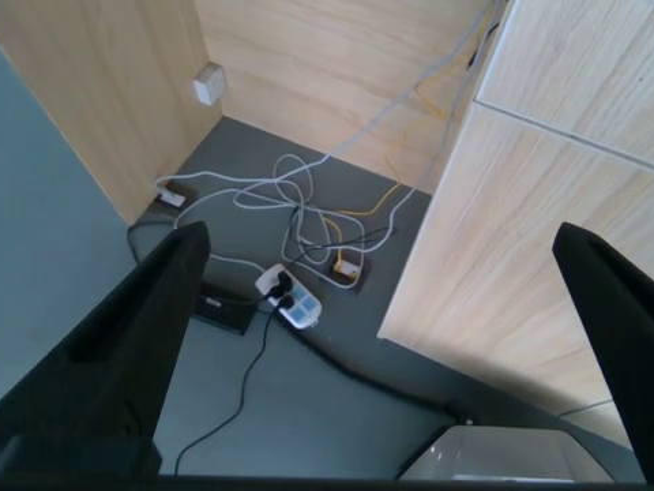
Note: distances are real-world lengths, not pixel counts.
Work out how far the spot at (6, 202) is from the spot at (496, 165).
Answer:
1151 millimeters
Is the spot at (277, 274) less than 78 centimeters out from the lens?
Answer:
no
